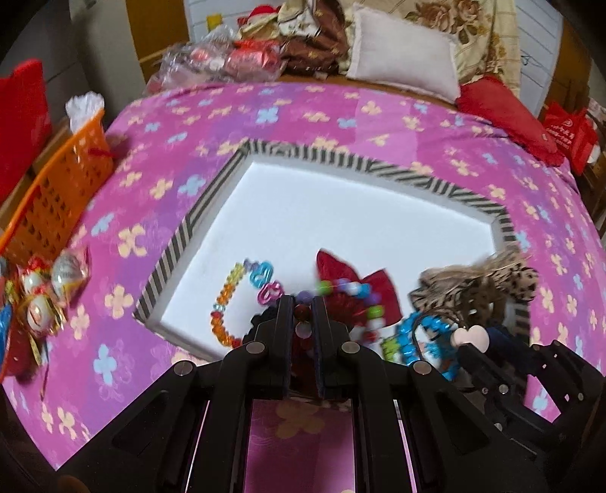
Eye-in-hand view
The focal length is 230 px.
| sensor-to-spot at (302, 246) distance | 213 millimeters |
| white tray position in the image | (333, 212) |
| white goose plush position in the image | not found |
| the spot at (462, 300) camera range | 159 millimeters |
